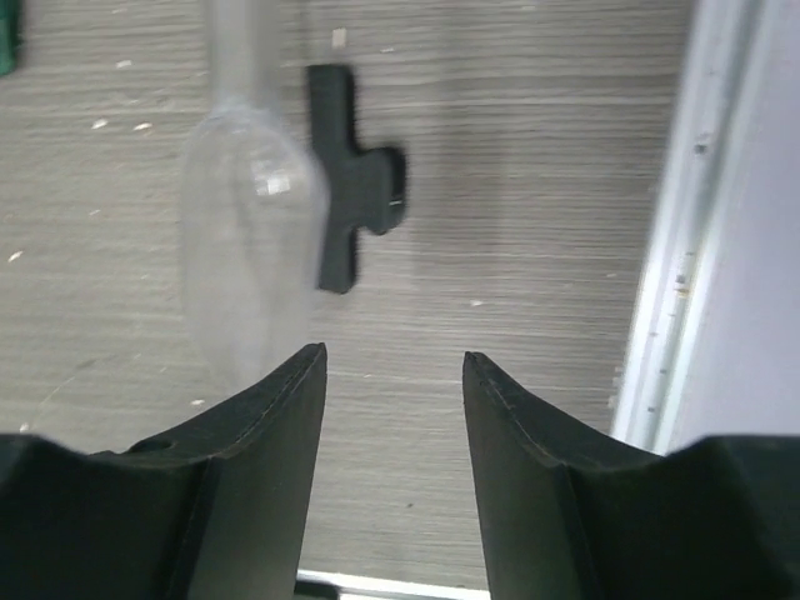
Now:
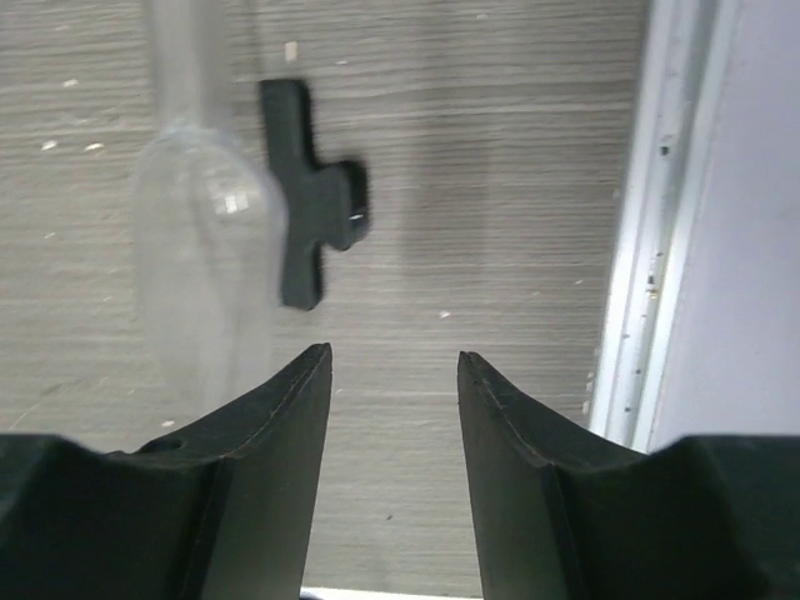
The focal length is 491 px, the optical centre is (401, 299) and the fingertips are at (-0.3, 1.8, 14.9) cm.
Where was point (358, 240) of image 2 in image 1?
[395, 225]
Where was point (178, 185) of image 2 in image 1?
[222, 166]
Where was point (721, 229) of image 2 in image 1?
[755, 230]
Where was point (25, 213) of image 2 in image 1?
[72, 190]
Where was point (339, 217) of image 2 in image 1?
[379, 202]
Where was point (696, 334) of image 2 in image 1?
[725, 335]
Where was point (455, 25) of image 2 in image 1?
[501, 16]
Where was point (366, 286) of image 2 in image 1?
[399, 273]
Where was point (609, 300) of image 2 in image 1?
[640, 295]
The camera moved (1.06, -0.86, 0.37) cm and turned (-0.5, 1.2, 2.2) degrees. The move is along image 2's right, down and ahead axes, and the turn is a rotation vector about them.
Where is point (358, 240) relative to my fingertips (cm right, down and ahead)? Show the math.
Match in image 1: (395, 225)
Lens distortion: small
Corrected for the turn = (395, 225) rotated by (0.5, -1.2, -2.2) degrees = (382, 221)
Disparity in x = 382 - 358 = 24 px
Pixels from centre = 382 - 401 = -19 px
Depth = (focal length * move right - pixels from centre * move ahead) / disparity = (491 * 1.06 - (-19) * 0.37) / 24 = (520.46 - (-7.03)) / 24 = 527.49 / 24 = 22.0 cm
Right of the camera = (x - centre x) * depth / focal length = (358 - 401) * 22.0 / 491 = -1.9 cm
Down from the camera = (y - centre y) * depth / focal length = (240 - 299) * 22.0 / 491 = -2.6 cm
From the fingertips = (right, down, depth) - fingertips = (-1.9, -2.6, 22.0) - (-0.3, 1.8, 14.9) = (-1.6, -4.4, 7.1) cm
Between the fingers? no
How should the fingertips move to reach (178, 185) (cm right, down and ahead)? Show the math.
Match in image 1: (222, 166)
Lens distortion: small
Corrected for the turn = (222, 166) rotated by (0.5, -1.2, -2.2) degrees = (205, 168)
Disparity in x = 205 - 178 = 27 px
Pixels from centre = 205 - 401 = -196 px
Depth = (focal length * move right - pixels from centre * move ahead) / disparity = (491 * 1.06 - (-196) * 0.37) / 27 = (520.46 - (-72.52)) / 27 = 592.98 / 27 = 22.0 cm
Right of the camera: about -10.1 cm
Down from the camera: about -5.1 cm
From the fingertips = (right, down, depth) - fingertips = (-10.1, -5.1, 22.0) - (-0.3, 1.8, 14.9) = (-9.8, -6.9, 7.1) cm
Between the fingers? no
